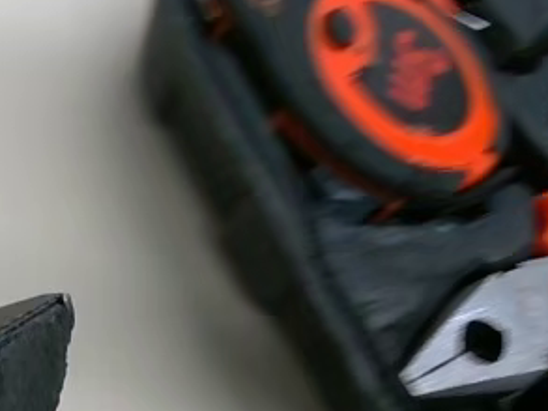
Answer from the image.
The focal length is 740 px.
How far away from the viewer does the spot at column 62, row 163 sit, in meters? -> 0.16
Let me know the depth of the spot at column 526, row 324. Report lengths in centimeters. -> 15
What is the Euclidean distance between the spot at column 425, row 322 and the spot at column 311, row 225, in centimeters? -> 3
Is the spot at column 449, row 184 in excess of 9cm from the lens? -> yes
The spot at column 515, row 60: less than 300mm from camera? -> yes
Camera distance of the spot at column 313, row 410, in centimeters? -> 15
